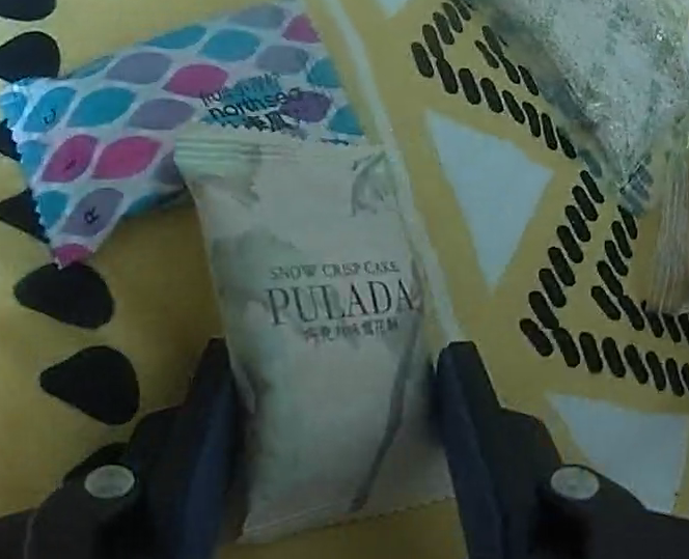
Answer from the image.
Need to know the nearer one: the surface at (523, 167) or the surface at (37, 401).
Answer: That would be the surface at (37, 401).
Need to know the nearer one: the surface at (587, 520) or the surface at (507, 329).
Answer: That would be the surface at (587, 520).
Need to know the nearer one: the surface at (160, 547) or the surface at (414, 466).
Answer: That would be the surface at (160, 547).
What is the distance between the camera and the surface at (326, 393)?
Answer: The surface at (326, 393) sits about 105 millimetres away.
